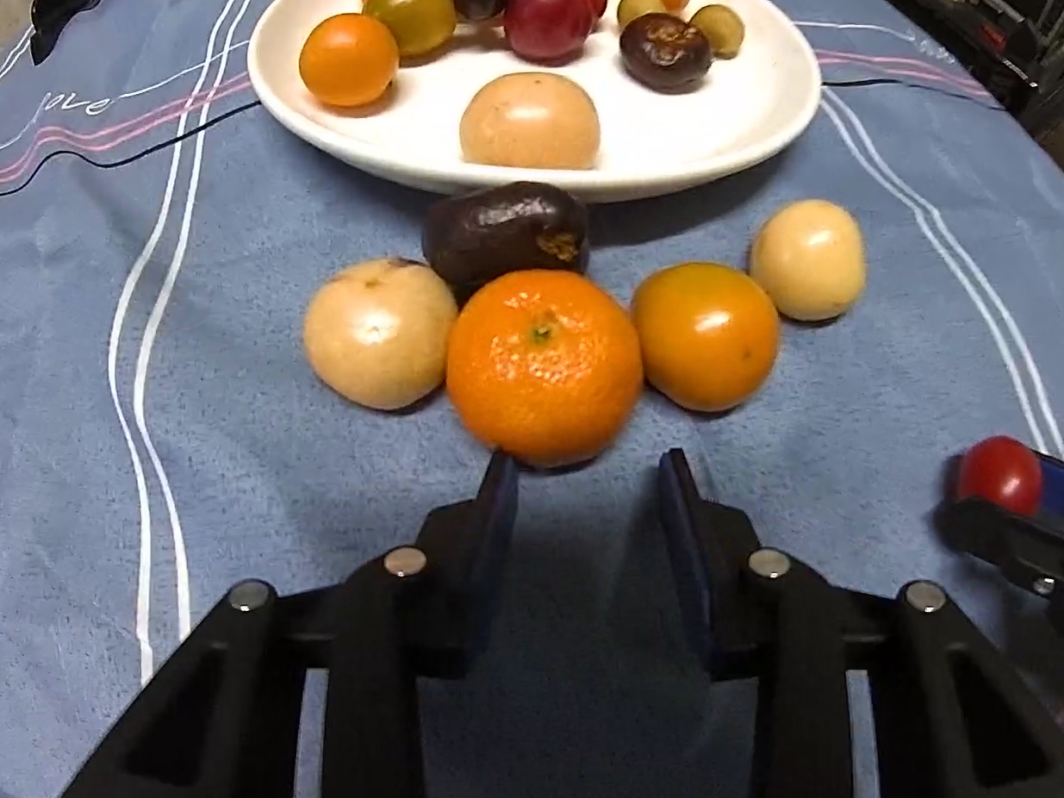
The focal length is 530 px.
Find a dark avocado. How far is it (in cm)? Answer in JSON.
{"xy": [478, 237], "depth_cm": 12.3}
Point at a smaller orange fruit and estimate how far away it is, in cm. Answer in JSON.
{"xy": [703, 319], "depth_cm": 12.4}
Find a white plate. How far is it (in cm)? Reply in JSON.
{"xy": [660, 144], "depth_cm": 19.6}
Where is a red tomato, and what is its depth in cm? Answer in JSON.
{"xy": [999, 470], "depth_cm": 11.6}
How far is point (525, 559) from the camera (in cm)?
11.5
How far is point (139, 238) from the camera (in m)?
0.144
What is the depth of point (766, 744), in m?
0.043
